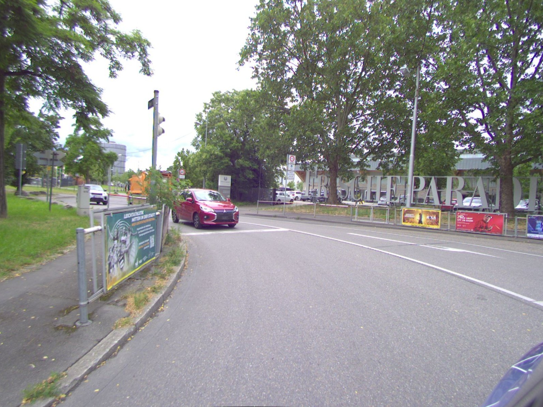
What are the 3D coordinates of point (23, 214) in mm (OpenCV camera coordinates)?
(-7939, 351, 10362)

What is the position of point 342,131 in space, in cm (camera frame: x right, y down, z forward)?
(536, -530, 2591)

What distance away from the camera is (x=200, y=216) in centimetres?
1220

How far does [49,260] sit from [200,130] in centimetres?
3433

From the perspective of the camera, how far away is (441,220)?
17.0m

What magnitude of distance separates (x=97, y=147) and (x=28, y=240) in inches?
2183

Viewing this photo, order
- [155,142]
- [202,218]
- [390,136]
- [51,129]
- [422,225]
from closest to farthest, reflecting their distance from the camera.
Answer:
[155,142] → [202,218] → [422,225] → [390,136] → [51,129]

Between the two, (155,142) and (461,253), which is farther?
(461,253)

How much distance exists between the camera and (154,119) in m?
7.64

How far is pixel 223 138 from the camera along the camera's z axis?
35.1 m

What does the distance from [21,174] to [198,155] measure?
23665 millimetres

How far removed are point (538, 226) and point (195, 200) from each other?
14.0m

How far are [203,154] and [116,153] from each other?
32.5m

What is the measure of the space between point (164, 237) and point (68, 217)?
5376 millimetres

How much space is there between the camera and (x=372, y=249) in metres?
8.87

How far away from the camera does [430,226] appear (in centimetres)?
1739

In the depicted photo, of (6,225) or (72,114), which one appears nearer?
(6,225)

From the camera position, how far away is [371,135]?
2515 centimetres

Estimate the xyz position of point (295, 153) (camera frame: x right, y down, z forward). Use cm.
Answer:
(185, -377, 2627)

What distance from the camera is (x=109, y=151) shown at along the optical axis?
58.4 meters

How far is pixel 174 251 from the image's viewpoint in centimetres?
663

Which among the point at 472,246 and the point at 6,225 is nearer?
the point at 6,225

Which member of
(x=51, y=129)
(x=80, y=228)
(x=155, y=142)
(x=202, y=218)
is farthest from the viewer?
(x=51, y=129)
